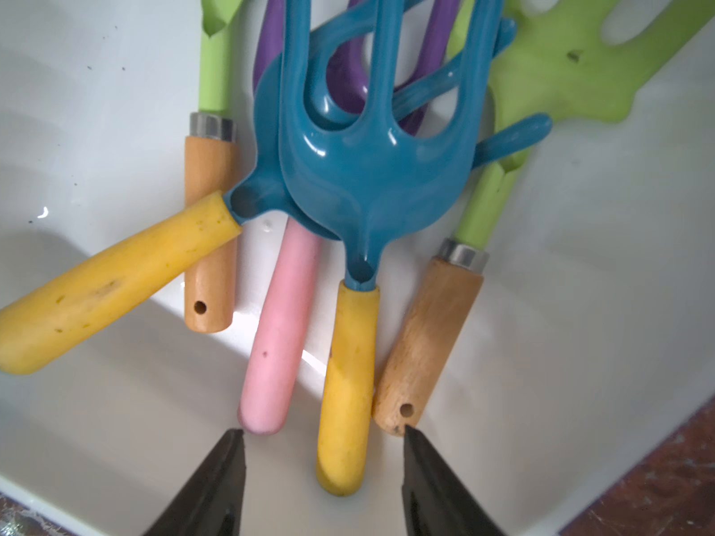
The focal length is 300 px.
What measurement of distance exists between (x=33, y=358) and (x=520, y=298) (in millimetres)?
192

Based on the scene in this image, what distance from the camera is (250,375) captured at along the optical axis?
0.137 metres

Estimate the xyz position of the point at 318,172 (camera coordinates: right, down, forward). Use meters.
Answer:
(-0.015, -0.033, 0.110)

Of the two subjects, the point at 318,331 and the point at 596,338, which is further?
the point at 318,331

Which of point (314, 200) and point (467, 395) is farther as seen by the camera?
point (467, 395)

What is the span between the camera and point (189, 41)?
12.1 centimetres

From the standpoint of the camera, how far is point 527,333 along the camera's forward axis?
0.127m

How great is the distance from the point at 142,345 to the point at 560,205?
0.209m

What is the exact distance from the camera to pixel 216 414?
15.2 cm

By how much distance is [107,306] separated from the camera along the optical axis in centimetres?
9.9

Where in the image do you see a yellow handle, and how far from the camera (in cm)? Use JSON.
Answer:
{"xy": [346, 379], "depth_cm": 12.9}

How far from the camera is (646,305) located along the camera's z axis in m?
0.098

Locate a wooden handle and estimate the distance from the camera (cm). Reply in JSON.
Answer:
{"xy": [426, 343], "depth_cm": 13.4}

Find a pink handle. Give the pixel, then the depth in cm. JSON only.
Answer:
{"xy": [277, 351], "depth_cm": 13.2}

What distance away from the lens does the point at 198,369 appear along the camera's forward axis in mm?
154

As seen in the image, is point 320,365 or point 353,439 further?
point 320,365

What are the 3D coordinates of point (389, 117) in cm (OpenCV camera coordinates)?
(1.0, -4.9, 10.7)

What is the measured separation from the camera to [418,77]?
0.403 ft

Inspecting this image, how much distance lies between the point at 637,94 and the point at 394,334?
0.422 ft

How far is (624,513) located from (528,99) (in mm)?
217
